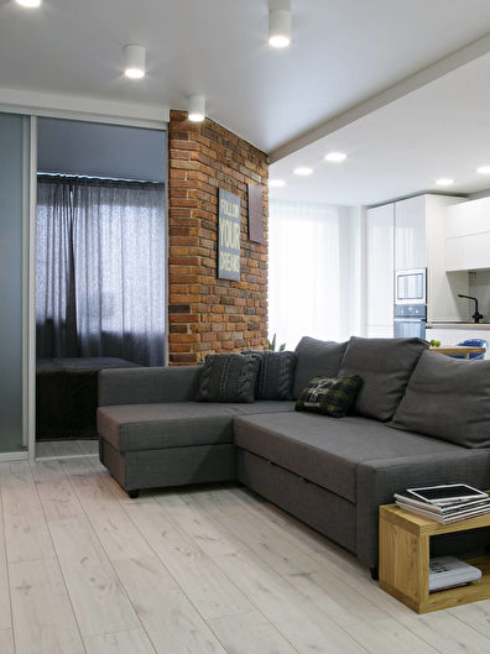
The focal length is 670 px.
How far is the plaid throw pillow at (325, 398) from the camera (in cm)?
383.2
